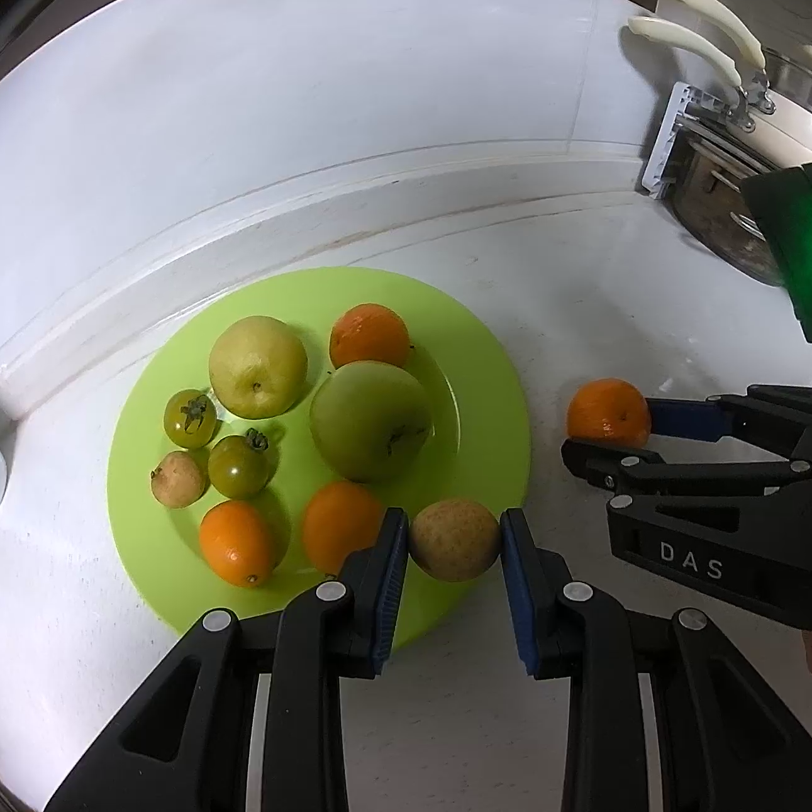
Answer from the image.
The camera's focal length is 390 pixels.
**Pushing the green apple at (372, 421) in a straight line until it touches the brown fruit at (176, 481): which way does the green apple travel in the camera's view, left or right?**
left

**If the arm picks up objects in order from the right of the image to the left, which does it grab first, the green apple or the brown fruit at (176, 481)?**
the green apple

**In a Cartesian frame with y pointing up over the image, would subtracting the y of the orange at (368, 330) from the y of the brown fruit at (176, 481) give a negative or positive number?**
negative

